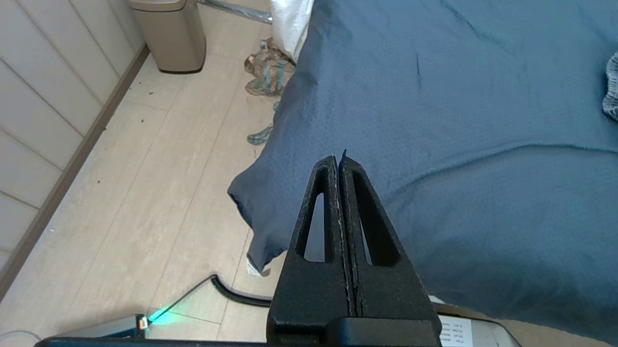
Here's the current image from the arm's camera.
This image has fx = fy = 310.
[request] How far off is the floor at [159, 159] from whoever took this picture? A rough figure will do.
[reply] 0.97 m
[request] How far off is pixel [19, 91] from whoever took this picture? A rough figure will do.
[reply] 0.62 m
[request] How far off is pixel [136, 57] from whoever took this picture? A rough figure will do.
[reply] 1.02 m
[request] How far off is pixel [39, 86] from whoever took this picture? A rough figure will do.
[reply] 0.66 m
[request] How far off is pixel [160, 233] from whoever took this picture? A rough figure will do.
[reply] 0.88 m
